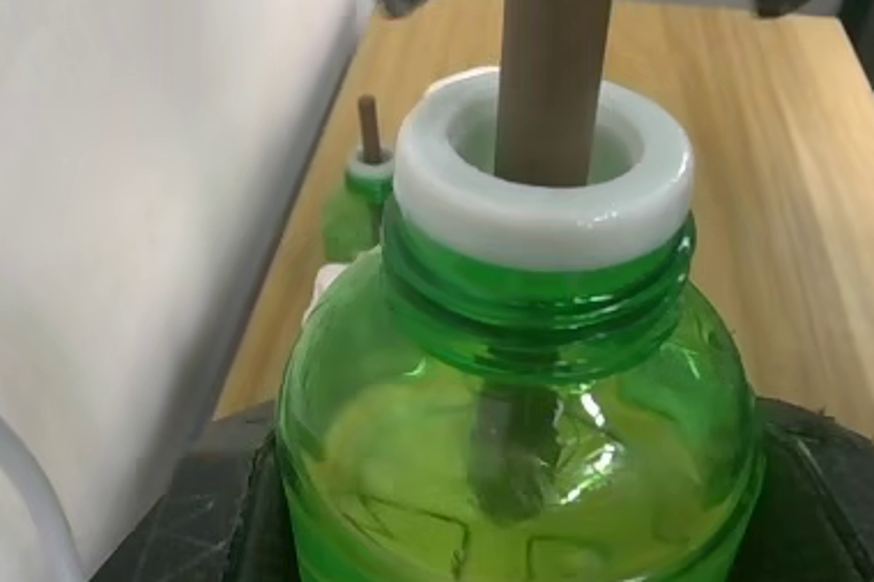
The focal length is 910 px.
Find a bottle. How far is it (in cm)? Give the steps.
Position in the image: (518, 449)
Edges: (280, 449), (739, 364)
Size in the image = √((739 - 280)² + (449 - 364)²) = 467 px
Real size ≈ 3.9 cm
Depth = focal length · real size / size in the image = 910 · 3.9 / 467 = 7.6 cm
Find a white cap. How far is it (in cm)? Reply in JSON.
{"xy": [631, 208], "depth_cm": 6.2}
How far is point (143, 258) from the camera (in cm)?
30.5
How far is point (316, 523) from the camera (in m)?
0.076
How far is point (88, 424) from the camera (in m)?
0.278
